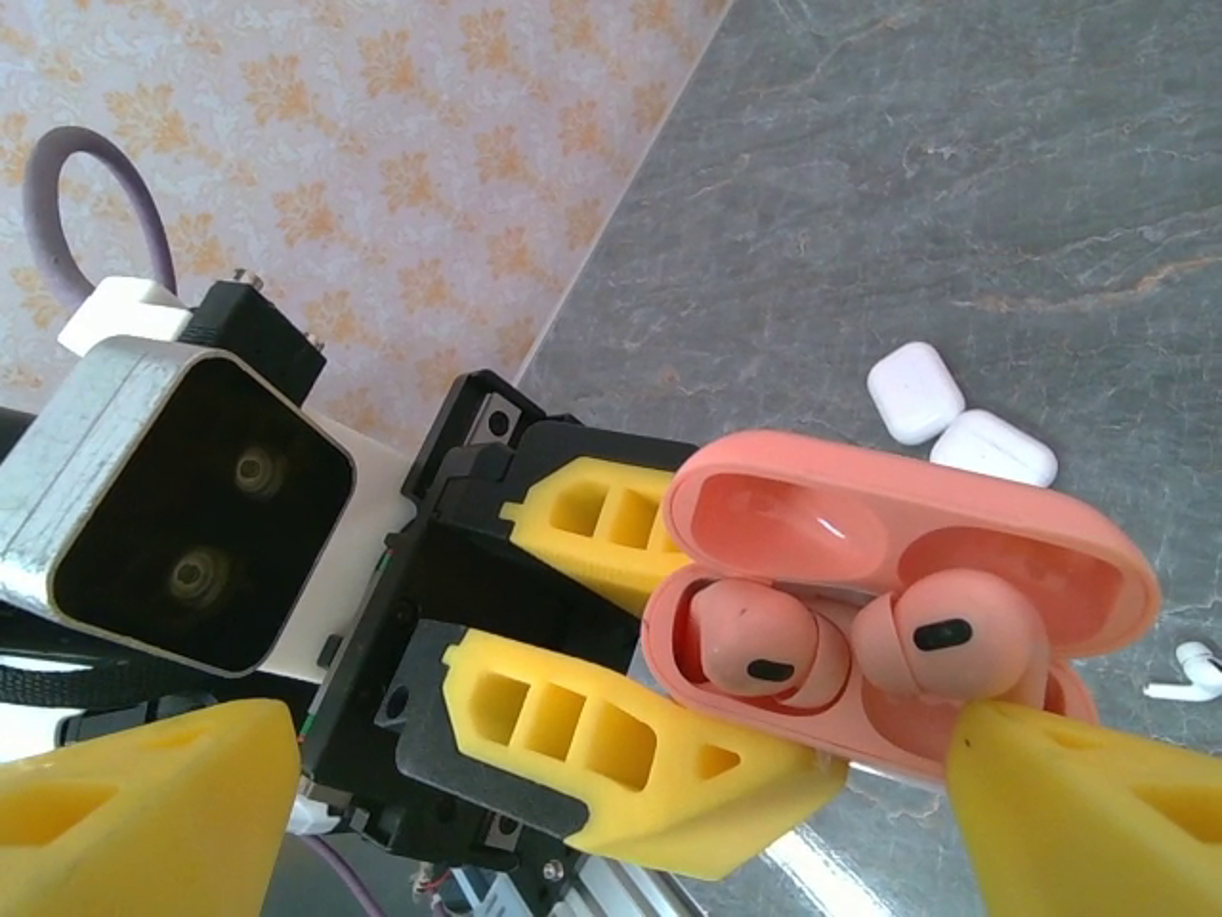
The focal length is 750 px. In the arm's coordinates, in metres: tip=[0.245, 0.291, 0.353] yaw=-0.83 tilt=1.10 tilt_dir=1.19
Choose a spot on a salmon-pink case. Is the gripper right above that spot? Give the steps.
Salmon-pink case: at (833, 524)
Where the gripper would land: (706, 745)
Gap right in the image ≈ 0.025 m
Gap up in the image ≈ 0.026 m
Image right, in the arm's axes = (cos(yaw), sin(yaw)) = (cos(-0.83), sin(-0.83)) = (0.675, -0.738)
Image up, in the arm's axes = (-sin(yaw), cos(yaw)) = (0.738, 0.675)
Move = gap right × image right + gap up × image up = 0.025 × (0.675, -0.738) + 0.026 × (0.738, 0.675) = (0.036, -0.001) m
Goal = tip + move = (0.245, 0.291) + (0.036, -0.001) = (0.281, 0.290) m
Distance to move = √(0.036² + (-0.001)²) = 0.036 m
Lined up (within 0.02 m)? 0.036 ≥ 0.02, so no
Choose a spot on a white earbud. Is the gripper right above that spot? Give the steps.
White earbud: at (1190, 660)
Where the gripper would land: (706, 745)
Gap right in the image ≈ 0.041 m
Gap up in the image ≈ 0.055 m
Image right, in the arm's axes = (cos(yaw), sin(yaw)) = (cos(-0.83), sin(-0.83)) = (0.675, -0.738)
Image up, in the arm's axes = (-sin(yaw), cos(yaw)) = (0.738, 0.675)
Move = gap right × image right + gap up × image up = 0.041 × (0.675, -0.738) + 0.055 × (0.738, 0.675) = (0.068, 0.007) m
Goal = tip + move = (0.245, 0.291) + (0.068, 0.007) = (0.313, 0.298) m
Distance to move = √(0.068² + 0.007²) = 0.068 m
Lined up (within 0.02 m)? 0.068 ≥ 0.02, so no
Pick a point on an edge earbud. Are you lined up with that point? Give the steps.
Edge earbud: at (961, 639)
Where the gripper would land: (706, 745)
Gap right in the image ≈ 0.038 m
Gap up in the image ≈ 0.009 m
Image right, in the arm's axes = (cos(yaw), sin(yaw)) = (cos(-0.83), sin(-0.83)) = (0.675, -0.738)
Image up, in the arm's axes = (-sin(yaw), cos(yaw)) = (0.738, 0.675)
Move = gap right × image right + gap up × image up = 0.038 × (0.675, -0.738) + 0.009 × (0.738, 0.675) = (0.032, -0.022) m
Goal = tip + move = (0.245, 0.291) + (0.032, -0.022) = (0.277, 0.269) m
Distance to move = √(0.032² + (-0.022)²) = 0.039 m
Lined up (within 0.02 m)? 0.039 ≥ 0.02, so no
